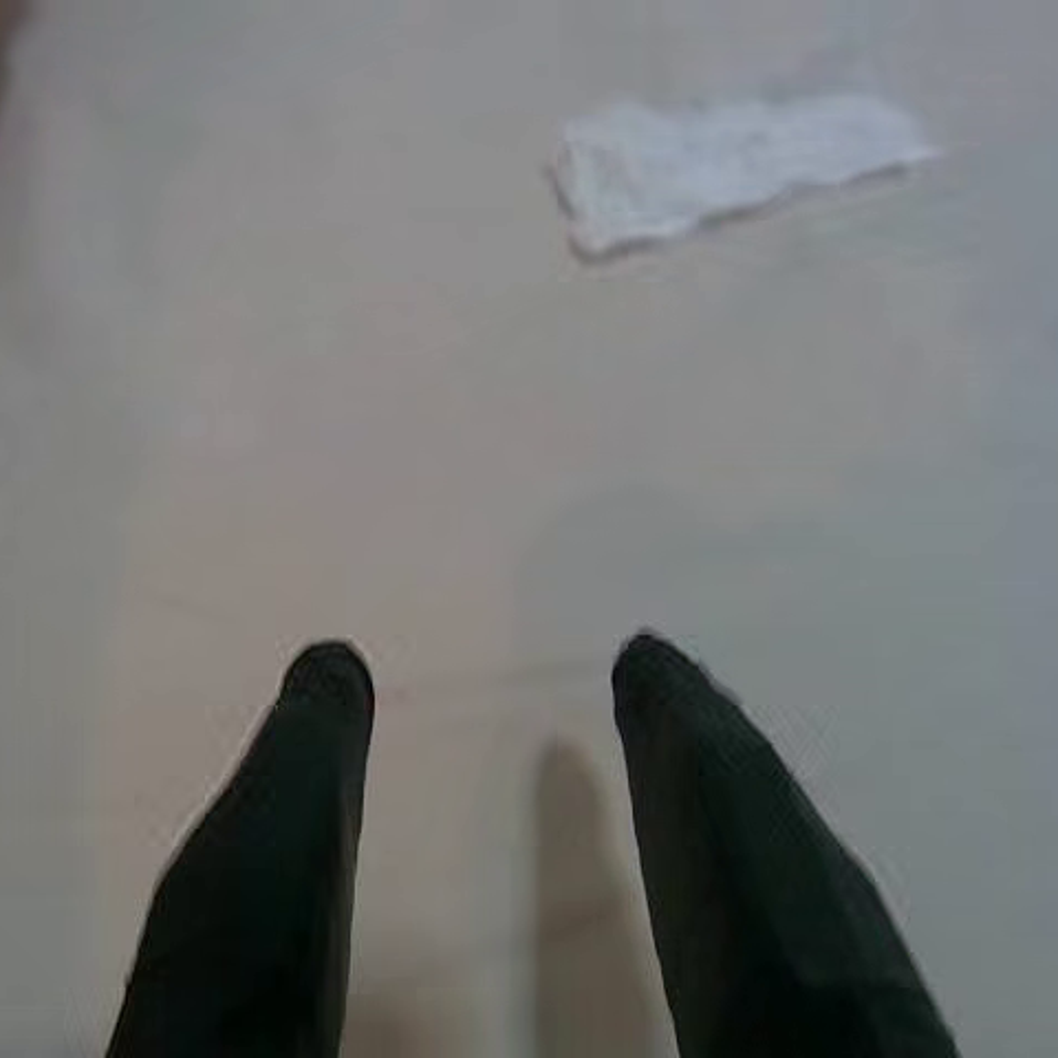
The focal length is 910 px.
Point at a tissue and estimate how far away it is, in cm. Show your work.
Position in the image: (726, 166)
Endpoints: (558, 199), (879, 99)
Size in the image = √((879 - 558)² + (199 - 99)²) = 336 px
Physical size ≈ 8.9 cm
Depth = focal length × physical size / size in the image = 910 × 8.9 / 336 = 24.1 cm
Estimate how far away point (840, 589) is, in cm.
15.1
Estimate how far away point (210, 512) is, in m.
0.194
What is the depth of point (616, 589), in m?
0.160
